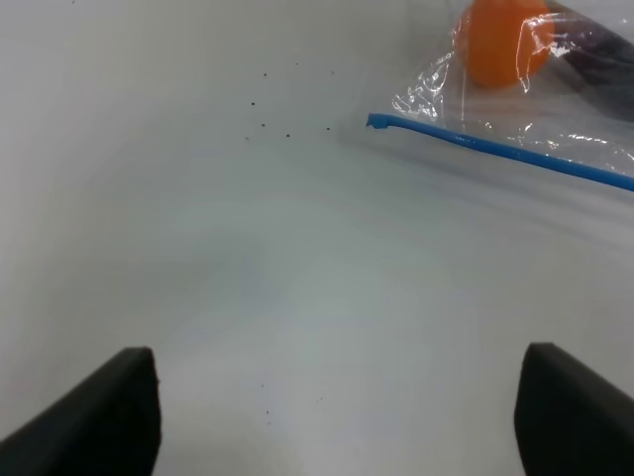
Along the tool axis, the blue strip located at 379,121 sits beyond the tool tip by 0.40 m.
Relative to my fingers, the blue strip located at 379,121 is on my right.
